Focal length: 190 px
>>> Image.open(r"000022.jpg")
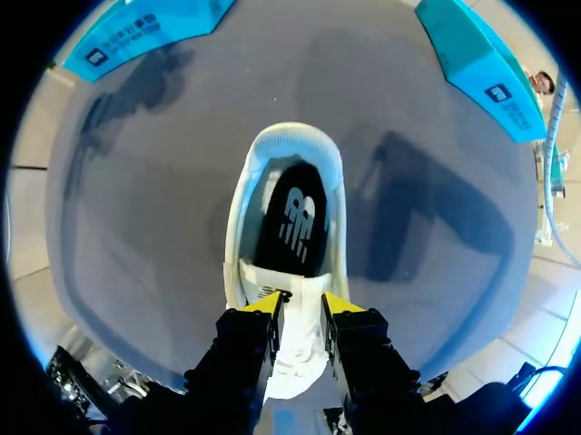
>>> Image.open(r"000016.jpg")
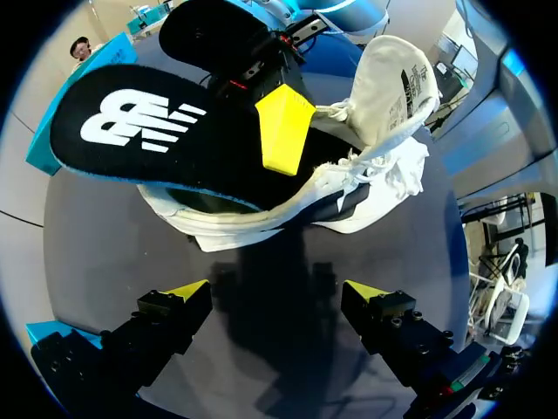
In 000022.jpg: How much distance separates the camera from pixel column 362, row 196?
approx. 20.3 centimeters
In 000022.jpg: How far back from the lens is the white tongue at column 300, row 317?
approx. 10.6 centimeters
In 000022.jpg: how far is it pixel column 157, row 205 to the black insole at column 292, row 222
approx. 16.8 centimeters
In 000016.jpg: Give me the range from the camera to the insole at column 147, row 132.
approx. 5.1 centimeters
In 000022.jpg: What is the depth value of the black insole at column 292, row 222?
approx. 15.5 centimeters
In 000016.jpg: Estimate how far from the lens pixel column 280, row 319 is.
approx. 17.5 centimeters
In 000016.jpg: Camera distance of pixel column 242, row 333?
approx. 17.0 centimeters
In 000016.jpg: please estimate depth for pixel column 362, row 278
approx. 18.6 centimeters
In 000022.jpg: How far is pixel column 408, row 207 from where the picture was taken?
approx. 21.1 centimeters
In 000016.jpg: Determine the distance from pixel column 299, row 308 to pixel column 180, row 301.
approx. 14.5 centimeters
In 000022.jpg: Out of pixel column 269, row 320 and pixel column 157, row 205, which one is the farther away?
pixel column 157, row 205
